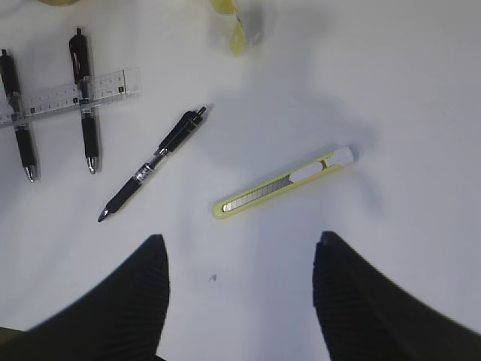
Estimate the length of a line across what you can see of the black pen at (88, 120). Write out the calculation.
Actual size ≈ 13.7 cm
Edge pixels: (76, 34), (96, 170)
Apparent size = √((96 − 76)² + (170 − 34)²) = 137 px
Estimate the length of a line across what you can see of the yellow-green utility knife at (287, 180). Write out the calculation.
Actual size ≈ 12.8 cm
Edge pixels: (212, 213), (352, 152)
Apparent size = √((352 − 212)² + (213 − 152)²) = 153 px
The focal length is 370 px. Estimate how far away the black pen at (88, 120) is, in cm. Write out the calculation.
Depth = focal length × actual size ÷ apparent size = 370 × 13.7 ÷ 137 = 37.0 cm
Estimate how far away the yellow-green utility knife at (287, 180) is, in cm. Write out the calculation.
Depth = focal length × actual size ÷ apparent size = 370 × 12.8 ÷ 153 = 31.0 cm
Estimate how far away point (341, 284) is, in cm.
9.2
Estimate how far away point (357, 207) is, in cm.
29.8
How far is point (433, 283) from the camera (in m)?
0.280
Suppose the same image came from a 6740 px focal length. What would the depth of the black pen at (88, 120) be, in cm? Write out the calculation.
Depth = focal length × actual size ÷ apparent size = 6740 × 13.7 ÷ 137 = 674.0 cm
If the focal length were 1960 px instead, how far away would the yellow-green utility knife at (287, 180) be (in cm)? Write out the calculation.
Depth = focal length × actual size ÷ apparent size = 1960 × 12.8 ÷ 153 = 164.0 cm
